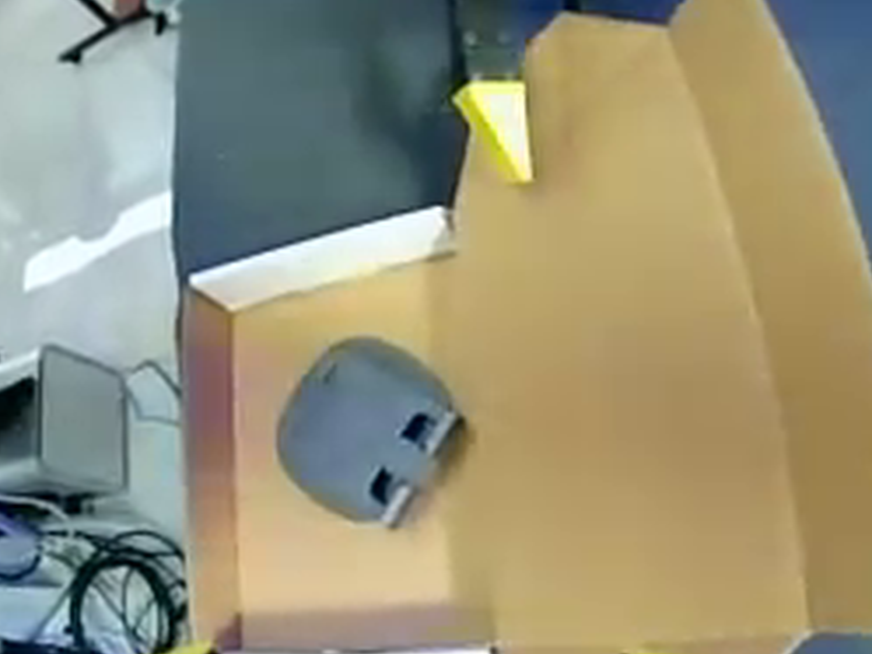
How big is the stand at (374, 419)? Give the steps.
Actual span ~ 8.3 cm
Edges: (318, 504), (415, 358)
Span in the image = sqrt((415 - 318)**2 + (504 - 358)**2) = 175 px
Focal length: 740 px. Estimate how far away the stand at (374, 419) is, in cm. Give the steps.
Depth = focal length * actual span / span in the image = 740 * 8.3 / 175 = 35.1 cm
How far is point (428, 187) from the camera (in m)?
0.39
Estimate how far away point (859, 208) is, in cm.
30.2
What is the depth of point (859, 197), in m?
0.30
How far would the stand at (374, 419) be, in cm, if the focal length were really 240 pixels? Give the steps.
Depth = focal length * actual span / span in the image = 240 * 8.3 / 175 = 11.4 cm
